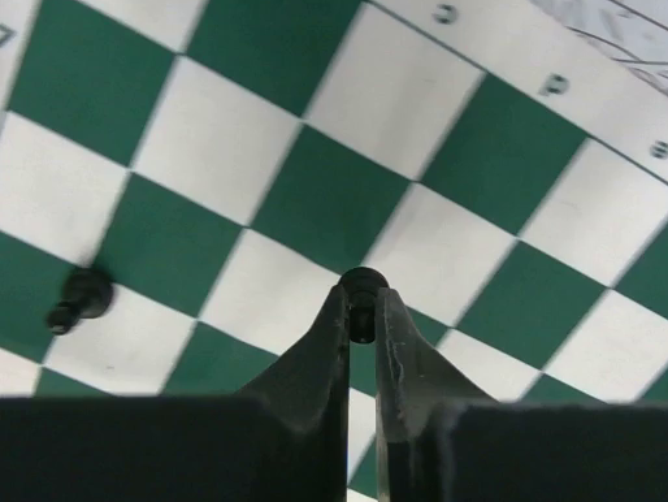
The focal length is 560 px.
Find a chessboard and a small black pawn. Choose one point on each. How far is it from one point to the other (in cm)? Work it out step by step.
Chessboard: at (255, 102), depth ≈ 15.6 cm
Small black pawn: at (86, 288), depth ≈ 16.9 cm
Gap in the image plane ≈ 7.5 cm
Depth gap = 16.9 - 15.6 = 1.3 cm
Distance = √(gap in the image plane² + depth gap²) = √(7.5² + 1.3²) = 7.6 cm
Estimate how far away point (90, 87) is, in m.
0.153
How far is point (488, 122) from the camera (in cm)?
16.0
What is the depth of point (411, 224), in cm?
17.1
